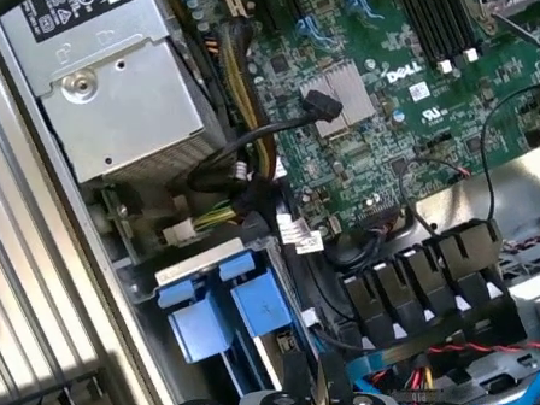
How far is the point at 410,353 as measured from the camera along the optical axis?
0.634 feet

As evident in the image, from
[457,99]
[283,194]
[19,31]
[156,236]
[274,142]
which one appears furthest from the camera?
[457,99]

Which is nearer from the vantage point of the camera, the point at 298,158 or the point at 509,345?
the point at 509,345

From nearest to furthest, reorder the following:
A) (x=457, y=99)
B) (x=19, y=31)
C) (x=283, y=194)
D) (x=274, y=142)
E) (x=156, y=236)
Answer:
1. (x=19, y=31)
2. (x=156, y=236)
3. (x=274, y=142)
4. (x=283, y=194)
5. (x=457, y=99)

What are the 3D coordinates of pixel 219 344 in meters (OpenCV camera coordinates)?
(-0.024, 0.068, 0.223)

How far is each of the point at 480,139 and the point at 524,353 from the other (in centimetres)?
16.0

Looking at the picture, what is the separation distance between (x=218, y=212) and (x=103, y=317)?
0.163 metres

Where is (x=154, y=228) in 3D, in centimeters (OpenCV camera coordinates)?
(-6.5, 1.5, 27.1)

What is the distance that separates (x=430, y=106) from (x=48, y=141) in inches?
10.62

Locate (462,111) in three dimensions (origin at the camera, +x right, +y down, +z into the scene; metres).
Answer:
(0.146, -0.069, 0.362)

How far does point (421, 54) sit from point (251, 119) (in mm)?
160

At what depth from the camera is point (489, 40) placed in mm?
361

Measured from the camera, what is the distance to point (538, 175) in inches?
14.62

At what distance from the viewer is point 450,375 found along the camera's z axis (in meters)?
0.271

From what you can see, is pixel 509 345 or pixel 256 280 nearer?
pixel 256 280

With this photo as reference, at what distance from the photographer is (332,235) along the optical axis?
36.2cm

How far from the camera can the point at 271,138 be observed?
0.290 m

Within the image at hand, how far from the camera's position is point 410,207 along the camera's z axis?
33.4 cm

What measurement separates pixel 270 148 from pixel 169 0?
0.144 metres

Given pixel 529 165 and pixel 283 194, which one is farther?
pixel 529 165

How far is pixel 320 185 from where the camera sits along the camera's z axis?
363 millimetres

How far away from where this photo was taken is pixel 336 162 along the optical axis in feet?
1.189

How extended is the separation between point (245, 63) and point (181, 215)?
116mm
